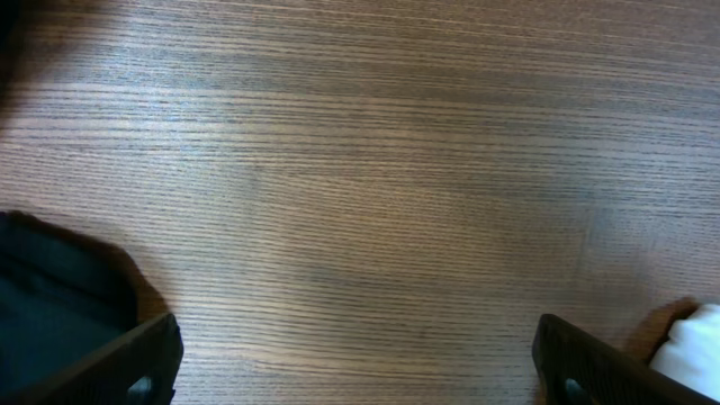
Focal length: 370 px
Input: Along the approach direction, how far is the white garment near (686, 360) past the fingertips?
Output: around 6.8 cm
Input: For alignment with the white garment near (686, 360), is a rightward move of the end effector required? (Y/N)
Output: Y
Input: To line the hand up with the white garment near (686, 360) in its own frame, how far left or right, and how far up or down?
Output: 17.5 cm right and 8.9 cm down
